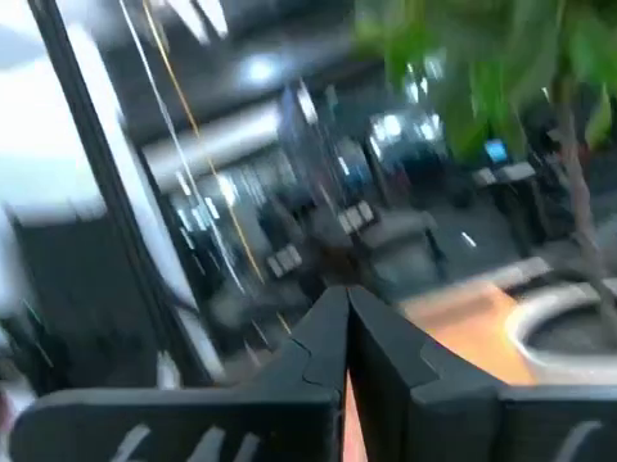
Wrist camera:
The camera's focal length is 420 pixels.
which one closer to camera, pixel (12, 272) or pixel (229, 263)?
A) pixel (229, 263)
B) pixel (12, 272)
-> B
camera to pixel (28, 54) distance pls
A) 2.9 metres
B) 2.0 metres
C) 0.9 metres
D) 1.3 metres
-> A
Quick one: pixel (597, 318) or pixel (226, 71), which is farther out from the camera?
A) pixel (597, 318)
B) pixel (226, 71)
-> B
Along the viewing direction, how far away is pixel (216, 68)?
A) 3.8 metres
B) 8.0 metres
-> A
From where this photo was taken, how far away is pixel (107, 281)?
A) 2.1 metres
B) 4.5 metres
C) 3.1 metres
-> C
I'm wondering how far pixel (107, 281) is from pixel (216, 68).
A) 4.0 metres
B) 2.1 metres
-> B
